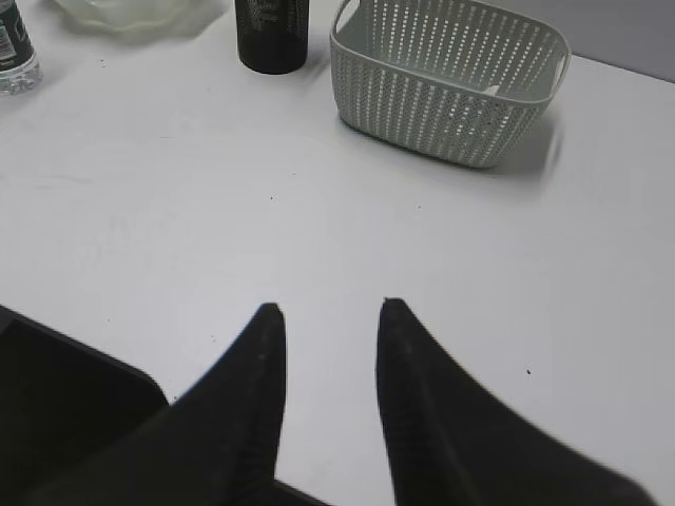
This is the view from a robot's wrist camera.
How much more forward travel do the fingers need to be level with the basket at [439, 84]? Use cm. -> ~32.8 cm
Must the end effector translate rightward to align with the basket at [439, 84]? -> yes
